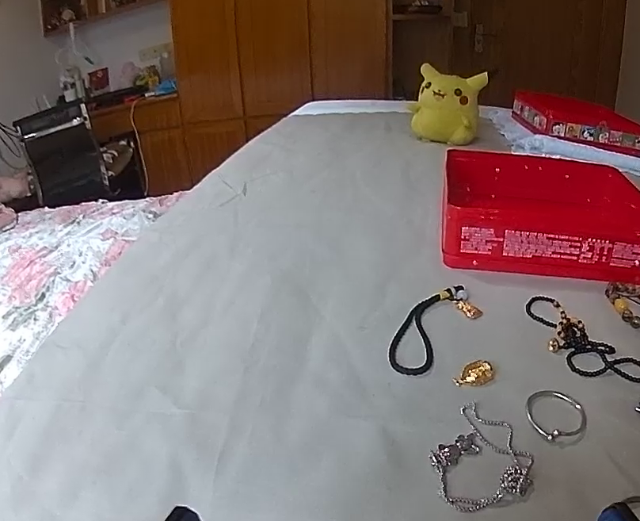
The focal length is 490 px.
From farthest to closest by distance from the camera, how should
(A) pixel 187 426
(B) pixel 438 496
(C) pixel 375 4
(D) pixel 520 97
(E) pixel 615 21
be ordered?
(E) pixel 615 21, (C) pixel 375 4, (D) pixel 520 97, (A) pixel 187 426, (B) pixel 438 496

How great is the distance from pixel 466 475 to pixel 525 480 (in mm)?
38

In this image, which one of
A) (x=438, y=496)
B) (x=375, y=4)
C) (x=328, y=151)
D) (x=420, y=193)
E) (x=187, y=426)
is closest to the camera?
(x=438, y=496)

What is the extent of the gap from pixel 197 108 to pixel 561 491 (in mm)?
2572

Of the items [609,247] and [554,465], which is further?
[609,247]

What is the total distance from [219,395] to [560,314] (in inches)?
12.03

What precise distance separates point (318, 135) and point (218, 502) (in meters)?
0.847

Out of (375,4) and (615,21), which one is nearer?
(375,4)

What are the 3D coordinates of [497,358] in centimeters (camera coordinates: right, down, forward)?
(13.9, 7.4, 35.8)

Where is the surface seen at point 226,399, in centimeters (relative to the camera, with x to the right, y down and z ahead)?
(-7.1, 9.9, 34.4)

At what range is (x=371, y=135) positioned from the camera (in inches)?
38.56

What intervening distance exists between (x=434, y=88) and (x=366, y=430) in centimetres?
72.5

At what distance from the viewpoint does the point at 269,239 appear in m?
0.574

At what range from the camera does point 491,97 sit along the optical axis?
2.692m

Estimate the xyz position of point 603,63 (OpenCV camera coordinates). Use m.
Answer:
(1.602, -1.289, 2.407)

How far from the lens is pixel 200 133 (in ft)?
8.347

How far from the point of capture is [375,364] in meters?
0.362

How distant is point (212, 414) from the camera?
1.088ft

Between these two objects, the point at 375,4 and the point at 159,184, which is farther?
the point at 159,184

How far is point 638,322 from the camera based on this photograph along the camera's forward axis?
372mm

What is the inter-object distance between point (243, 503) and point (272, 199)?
487 millimetres

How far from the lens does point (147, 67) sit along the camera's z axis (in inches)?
116.88

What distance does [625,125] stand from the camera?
839mm
